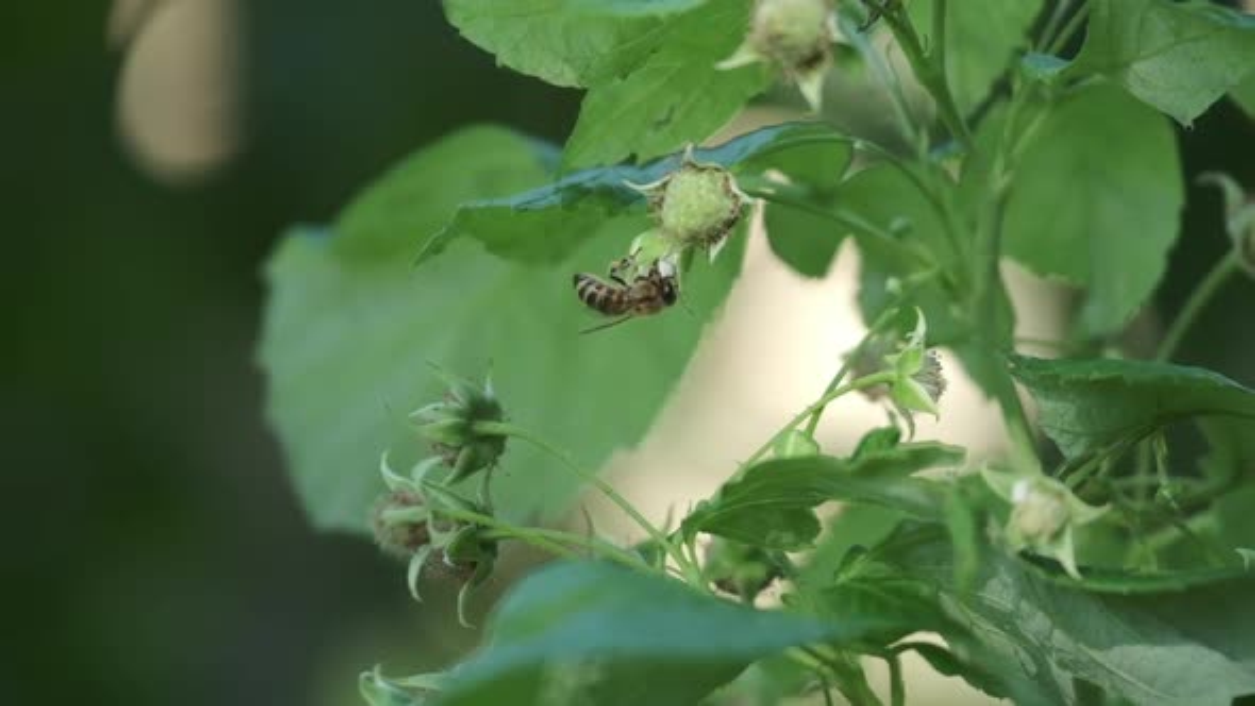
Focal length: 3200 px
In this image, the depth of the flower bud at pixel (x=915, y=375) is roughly 0.375 m.
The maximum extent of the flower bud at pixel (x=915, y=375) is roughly 0.014 m.
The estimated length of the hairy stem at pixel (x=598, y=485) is 0.032 m.
